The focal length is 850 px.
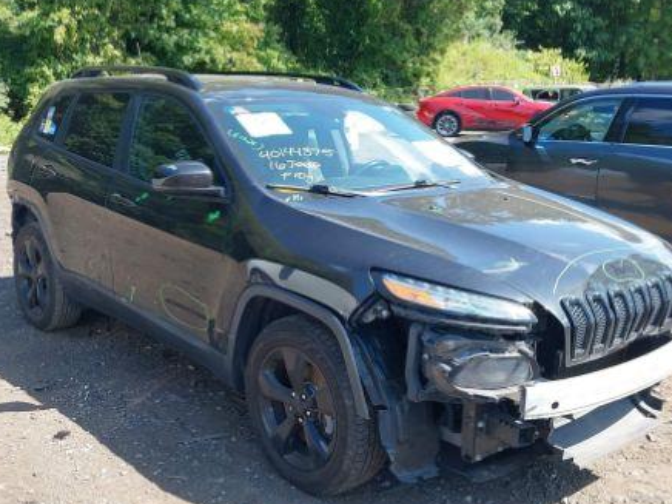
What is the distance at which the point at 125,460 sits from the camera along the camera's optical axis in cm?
403

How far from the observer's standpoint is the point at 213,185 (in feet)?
13.3

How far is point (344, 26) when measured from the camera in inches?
1309

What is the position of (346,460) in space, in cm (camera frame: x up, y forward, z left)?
(-84, 342, -4)

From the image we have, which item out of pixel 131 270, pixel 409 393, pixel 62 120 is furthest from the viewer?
pixel 62 120

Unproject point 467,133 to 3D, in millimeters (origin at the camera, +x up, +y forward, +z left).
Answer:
(3463, 25082, -3847)

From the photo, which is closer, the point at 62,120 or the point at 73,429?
the point at 73,429

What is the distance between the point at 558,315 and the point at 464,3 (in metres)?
30.9

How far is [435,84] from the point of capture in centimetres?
3404

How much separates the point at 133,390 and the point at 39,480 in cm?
105

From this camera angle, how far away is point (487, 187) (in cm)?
462

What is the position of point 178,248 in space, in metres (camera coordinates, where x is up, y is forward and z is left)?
(0.02, 4.31, 0.81)

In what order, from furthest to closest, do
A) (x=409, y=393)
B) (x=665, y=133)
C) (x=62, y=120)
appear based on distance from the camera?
1. (x=665, y=133)
2. (x=62, y=120)
3. (x=409, y=393)

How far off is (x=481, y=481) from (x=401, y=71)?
31.1m

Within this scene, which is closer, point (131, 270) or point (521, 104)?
point (131, 270)

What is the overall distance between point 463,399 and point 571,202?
5.94ft

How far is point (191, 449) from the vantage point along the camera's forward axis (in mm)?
4145

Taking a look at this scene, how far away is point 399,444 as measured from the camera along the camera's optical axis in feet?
10.8

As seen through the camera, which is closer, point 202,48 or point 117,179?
point 117,179

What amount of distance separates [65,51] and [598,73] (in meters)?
35.8

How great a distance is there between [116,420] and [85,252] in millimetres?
1172

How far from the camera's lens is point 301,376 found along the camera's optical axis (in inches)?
142

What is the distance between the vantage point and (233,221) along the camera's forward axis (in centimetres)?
397
